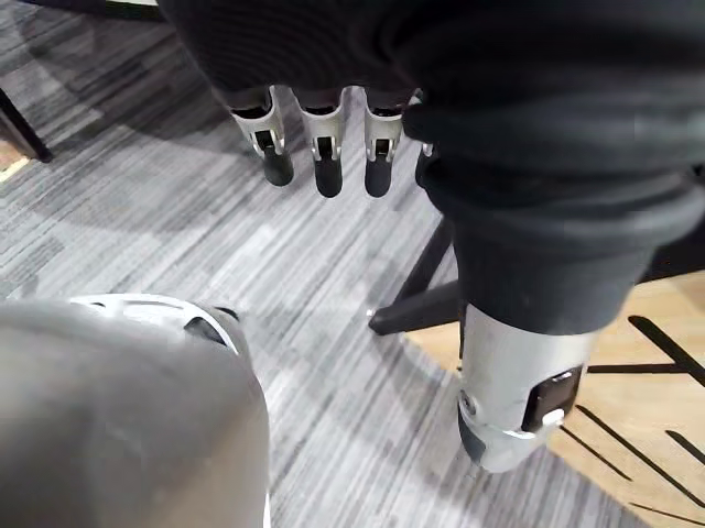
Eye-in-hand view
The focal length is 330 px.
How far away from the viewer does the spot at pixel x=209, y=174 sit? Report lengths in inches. 25.6 inches
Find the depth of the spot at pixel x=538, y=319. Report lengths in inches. 3.0 inches
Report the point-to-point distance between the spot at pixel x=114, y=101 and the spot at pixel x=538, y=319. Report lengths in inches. 32.6 inches
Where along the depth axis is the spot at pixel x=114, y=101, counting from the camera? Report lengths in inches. 24.9 inches
